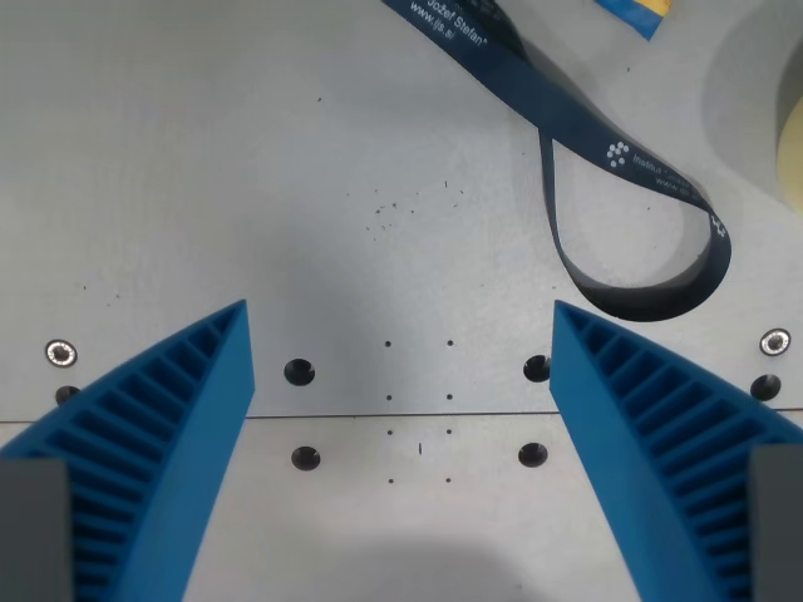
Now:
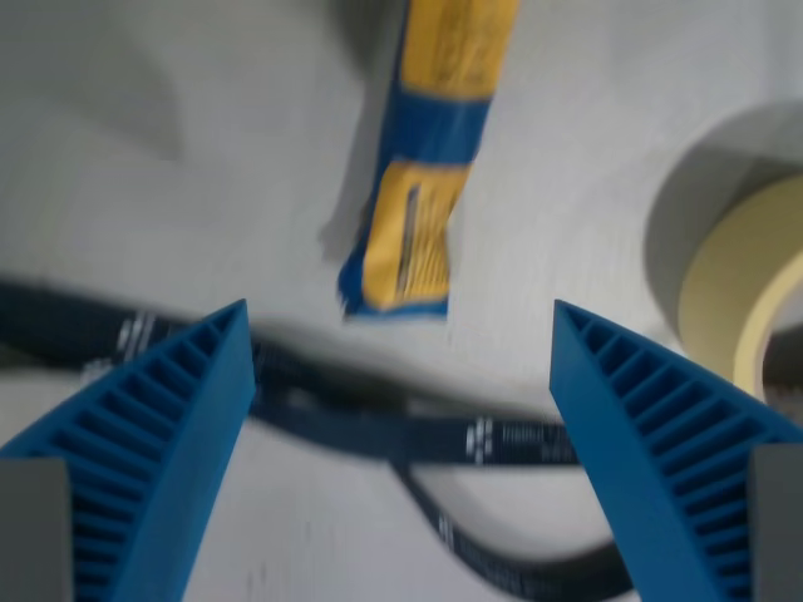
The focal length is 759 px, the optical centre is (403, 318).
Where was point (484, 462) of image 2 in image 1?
[614, 172]
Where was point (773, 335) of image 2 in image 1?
out of view
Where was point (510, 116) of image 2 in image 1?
out of view
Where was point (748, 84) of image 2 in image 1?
out of view
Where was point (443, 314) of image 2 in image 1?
[650, 33]
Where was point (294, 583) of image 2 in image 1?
[410, 231]
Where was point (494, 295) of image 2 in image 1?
[675, 48]
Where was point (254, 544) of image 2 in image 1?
[399, 183]
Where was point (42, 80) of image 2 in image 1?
out of view
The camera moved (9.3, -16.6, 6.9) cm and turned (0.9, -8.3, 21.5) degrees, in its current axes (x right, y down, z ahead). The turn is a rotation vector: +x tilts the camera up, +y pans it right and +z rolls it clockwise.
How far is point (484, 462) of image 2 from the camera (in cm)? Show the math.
Match in image 1: (614, 172)
Lens distortion: small
Without the rotation = (614, 172) rotated by (-0.9, 8.3, -21.5) degrees = (664, 87)
Parallax in y = 87 - 462 = -375 px
Pixels from centre = 87 - 318 = -231 px
Depth = (focal length · move down - pixels from centre · move ahead) / parallax = (759 · (-16.6) - (-231) · 6.9) / (-375) = (-12599.4 - (-1593.9)) / (-375) = -11005.5 / (-375) = 29.3 cm
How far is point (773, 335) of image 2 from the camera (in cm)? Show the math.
Match in image 1: out of view, so can't triangulate
Depth by eye ≈ 29.5 cm
